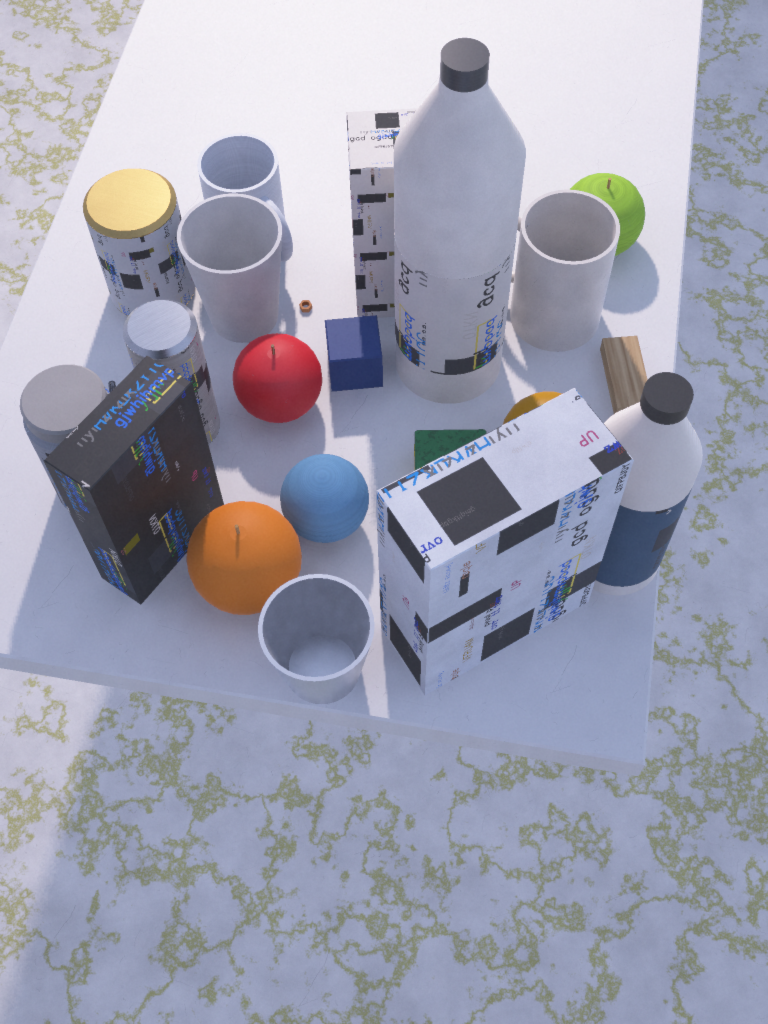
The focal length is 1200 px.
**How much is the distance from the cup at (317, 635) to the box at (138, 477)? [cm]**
18.2

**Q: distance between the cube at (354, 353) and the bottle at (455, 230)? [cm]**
17.9

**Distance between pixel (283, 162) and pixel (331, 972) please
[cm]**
90.7

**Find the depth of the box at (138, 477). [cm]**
79.1

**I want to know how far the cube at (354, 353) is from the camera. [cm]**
95.3

